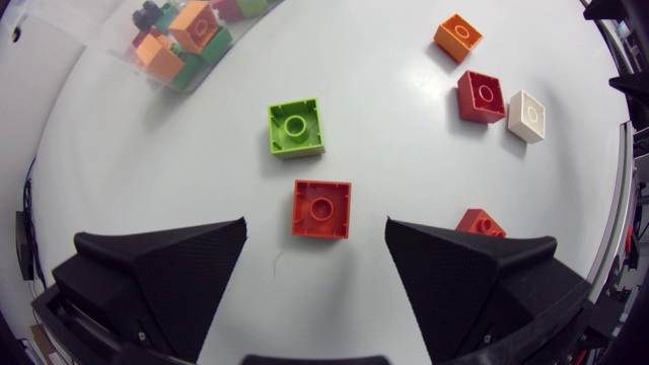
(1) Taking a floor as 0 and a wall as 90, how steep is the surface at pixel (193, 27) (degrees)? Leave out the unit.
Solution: 85
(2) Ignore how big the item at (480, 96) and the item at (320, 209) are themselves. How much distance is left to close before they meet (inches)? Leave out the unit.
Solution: 3.7
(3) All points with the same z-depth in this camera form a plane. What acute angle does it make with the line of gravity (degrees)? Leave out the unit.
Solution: 84
